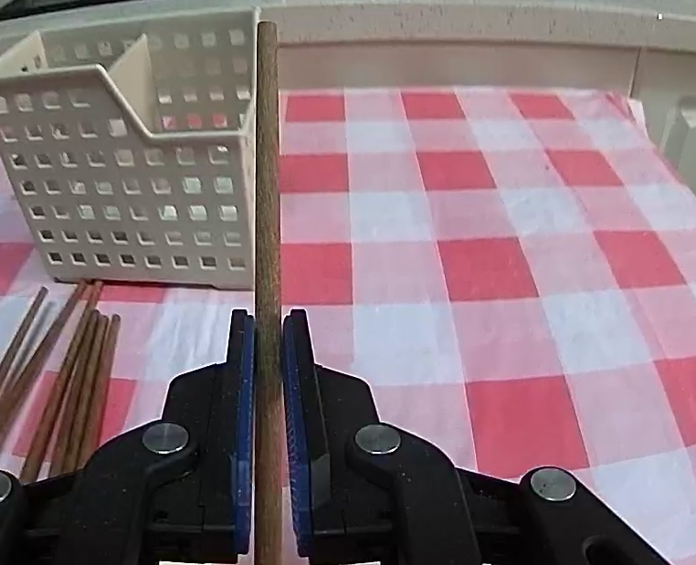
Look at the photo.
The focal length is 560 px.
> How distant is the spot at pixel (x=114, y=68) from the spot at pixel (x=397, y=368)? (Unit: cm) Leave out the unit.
21
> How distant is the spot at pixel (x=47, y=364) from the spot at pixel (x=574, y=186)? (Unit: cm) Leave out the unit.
39
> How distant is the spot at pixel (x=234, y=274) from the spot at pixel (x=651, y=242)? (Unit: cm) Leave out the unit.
29
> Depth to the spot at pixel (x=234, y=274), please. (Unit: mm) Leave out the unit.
322
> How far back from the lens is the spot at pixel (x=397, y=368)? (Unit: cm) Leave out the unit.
29
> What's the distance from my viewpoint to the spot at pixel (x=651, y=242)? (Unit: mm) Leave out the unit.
360
